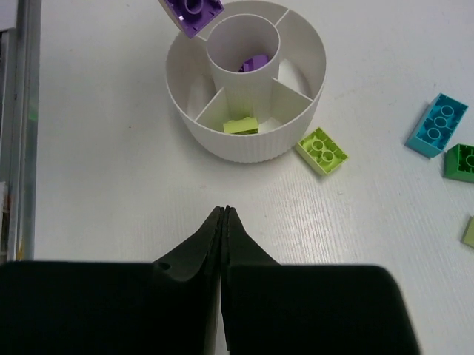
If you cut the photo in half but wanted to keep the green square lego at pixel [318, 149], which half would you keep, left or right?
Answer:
right
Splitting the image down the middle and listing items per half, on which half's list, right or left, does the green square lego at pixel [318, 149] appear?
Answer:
right
